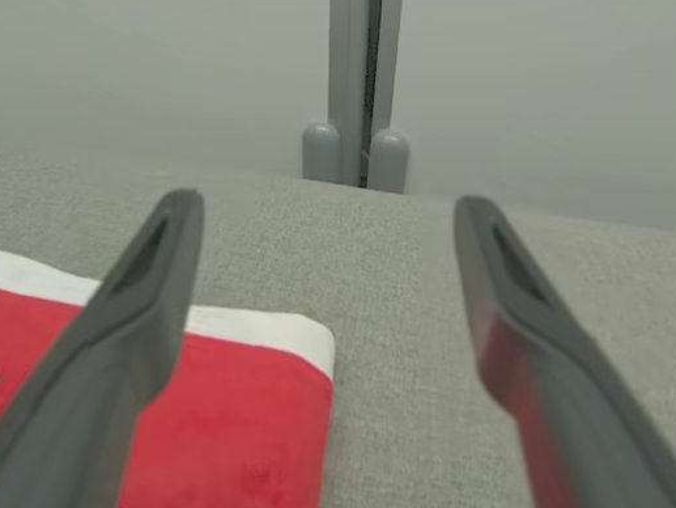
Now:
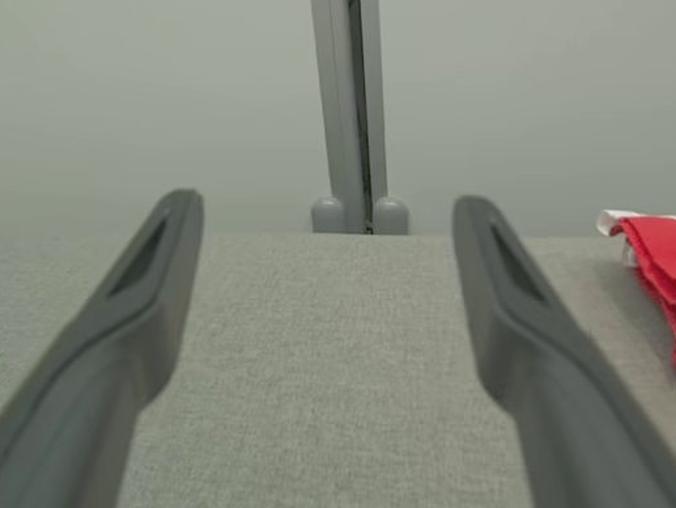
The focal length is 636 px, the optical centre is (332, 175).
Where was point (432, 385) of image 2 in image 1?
[446, 429]
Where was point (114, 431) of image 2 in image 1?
on the gripper
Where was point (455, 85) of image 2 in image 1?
[486, 14]
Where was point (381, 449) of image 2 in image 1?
out of view
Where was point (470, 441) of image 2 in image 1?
out of view
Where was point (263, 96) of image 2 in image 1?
out of view
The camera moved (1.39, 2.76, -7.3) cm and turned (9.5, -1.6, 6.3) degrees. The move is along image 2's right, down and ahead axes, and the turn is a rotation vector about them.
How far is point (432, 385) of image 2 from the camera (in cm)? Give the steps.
Match in image 1: (446, 429)
Lens distortion: small
Corrected for the turn = (446, 429) rotated by (-9.5, 1.6, -6.3) degrees = (511, 546)
Disparity in y = 546 − 385 = 161 px
Pixels from centre = 546 − 175 = 371 px
Depth = (focal length × move down − pixels from centre × move ahead) / disparity = (636 × 2.76 − 371 × (-7.3)) / 161 = (1755.36 − (-2708.3)) / 161 = 4463.66 / 161 = 27.7 cm
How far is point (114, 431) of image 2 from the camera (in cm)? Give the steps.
Match in image 1: it moves with the camera, so can't triangulate
Estimated depth ≈ 7.0 cm
